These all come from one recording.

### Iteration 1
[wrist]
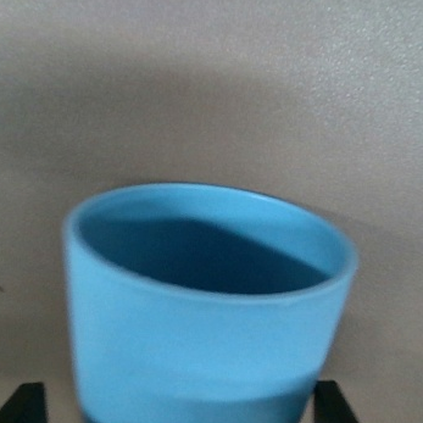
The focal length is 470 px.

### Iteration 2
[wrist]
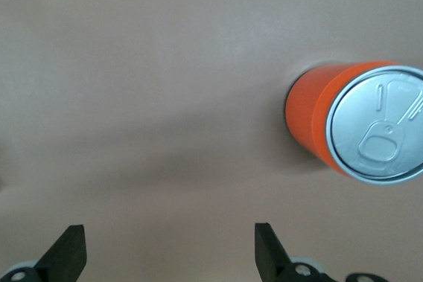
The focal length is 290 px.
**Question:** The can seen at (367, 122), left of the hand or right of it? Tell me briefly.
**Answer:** From what I can see, right.

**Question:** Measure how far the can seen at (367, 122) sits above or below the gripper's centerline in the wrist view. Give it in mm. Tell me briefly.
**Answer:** Go 34 mm up.

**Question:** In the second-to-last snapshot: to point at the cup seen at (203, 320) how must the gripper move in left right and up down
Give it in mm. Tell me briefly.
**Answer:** Jog 8 mm to the right and 43 mm up.

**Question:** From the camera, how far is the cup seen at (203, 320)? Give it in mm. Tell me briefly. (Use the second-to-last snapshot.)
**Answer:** I'd say 110 mm.

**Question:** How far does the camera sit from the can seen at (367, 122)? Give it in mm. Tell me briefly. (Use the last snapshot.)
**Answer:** Estimated at 390 mm.

